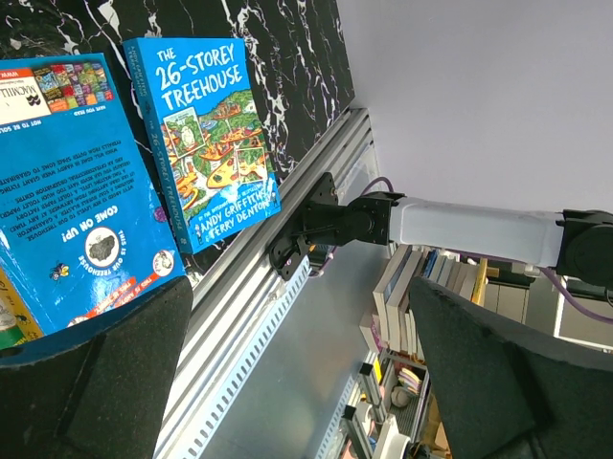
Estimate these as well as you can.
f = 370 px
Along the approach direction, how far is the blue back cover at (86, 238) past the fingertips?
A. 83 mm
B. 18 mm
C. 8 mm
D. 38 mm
A
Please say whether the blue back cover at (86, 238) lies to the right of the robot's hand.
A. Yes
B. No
B
